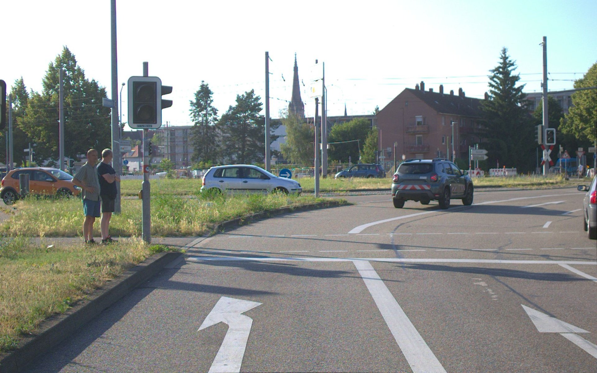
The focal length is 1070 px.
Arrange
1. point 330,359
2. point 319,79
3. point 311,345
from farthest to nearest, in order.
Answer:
point 319,79 > point 311,345 > point 330,359

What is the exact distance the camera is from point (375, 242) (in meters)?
20.8

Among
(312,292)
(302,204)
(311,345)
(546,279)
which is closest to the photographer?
(311,345)

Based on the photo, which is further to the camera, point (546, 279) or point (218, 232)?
point (218, 232)

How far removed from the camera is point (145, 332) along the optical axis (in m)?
9.66

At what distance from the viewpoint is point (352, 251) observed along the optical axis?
18693 millimetres

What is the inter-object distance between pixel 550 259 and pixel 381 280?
4.59 meters

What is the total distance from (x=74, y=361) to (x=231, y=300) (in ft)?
12.6

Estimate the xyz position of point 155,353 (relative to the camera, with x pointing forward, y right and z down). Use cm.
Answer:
(862, -114, 137)

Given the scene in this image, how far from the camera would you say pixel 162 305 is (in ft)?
37.6

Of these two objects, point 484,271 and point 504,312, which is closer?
point 504,312

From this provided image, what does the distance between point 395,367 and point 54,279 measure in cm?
553

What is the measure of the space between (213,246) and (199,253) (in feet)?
5.47

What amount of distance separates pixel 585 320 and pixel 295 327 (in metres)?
2.99

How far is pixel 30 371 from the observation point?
7719 mm

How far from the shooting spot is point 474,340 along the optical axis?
9.52 metres

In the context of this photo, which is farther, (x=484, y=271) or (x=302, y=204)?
(x=302, y=204)

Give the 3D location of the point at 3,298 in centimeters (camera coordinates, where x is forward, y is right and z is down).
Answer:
(1051, -289, 114)

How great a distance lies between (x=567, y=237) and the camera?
2253 centimetres

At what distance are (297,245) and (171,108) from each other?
3609mm

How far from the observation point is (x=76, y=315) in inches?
378

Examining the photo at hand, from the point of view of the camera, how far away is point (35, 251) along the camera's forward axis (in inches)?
673

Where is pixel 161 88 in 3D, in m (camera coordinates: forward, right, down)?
(20.38, -2.59, -1.79)
